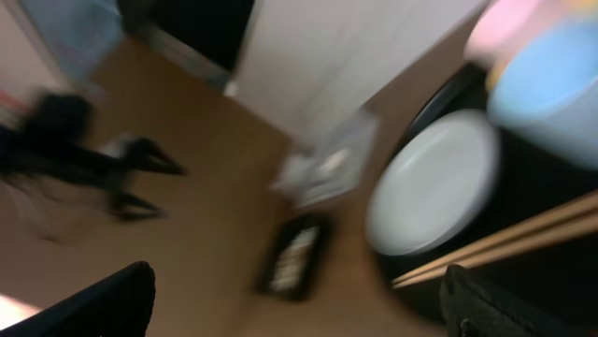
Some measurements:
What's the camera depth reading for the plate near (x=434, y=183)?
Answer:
37.6 cm
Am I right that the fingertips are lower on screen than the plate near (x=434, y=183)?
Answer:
yes
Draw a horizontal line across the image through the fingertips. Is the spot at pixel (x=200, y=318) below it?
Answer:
yes
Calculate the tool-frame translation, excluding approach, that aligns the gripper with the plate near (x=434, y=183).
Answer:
right 17.1 cm; down 10.3 cm
